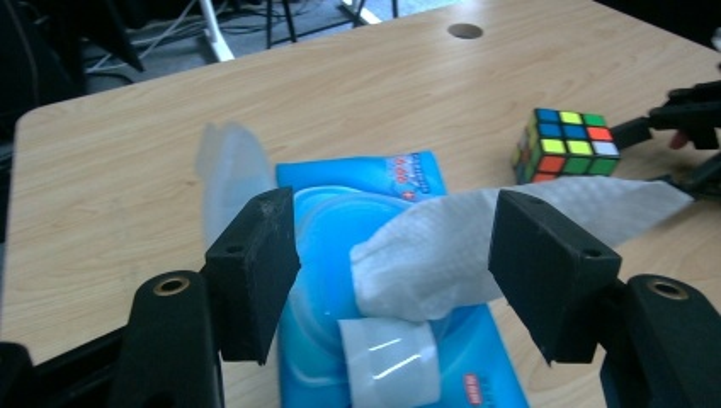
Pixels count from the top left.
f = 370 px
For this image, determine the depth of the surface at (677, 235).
0.290 meters
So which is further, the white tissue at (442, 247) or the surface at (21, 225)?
the surface at (21, 225)
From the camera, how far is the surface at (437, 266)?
0.152 meters
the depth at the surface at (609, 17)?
0.547 meters
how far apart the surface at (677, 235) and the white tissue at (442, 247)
0.255 meters
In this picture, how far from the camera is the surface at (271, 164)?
0.347 meters
